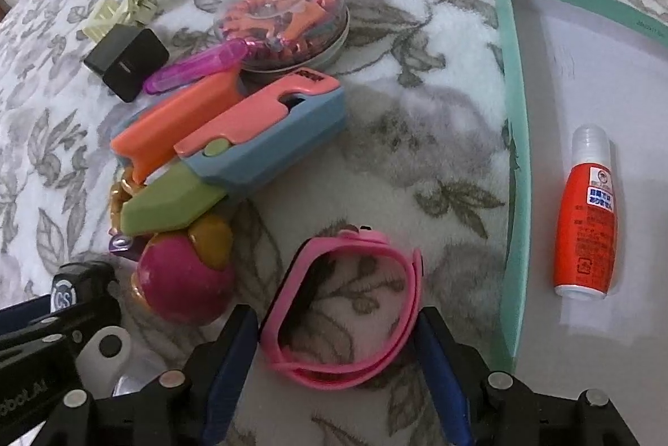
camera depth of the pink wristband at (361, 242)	12 centimetres
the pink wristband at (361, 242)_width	5 centimetres
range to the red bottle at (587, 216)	10 centimetres
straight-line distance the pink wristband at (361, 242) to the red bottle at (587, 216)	9 centimetres
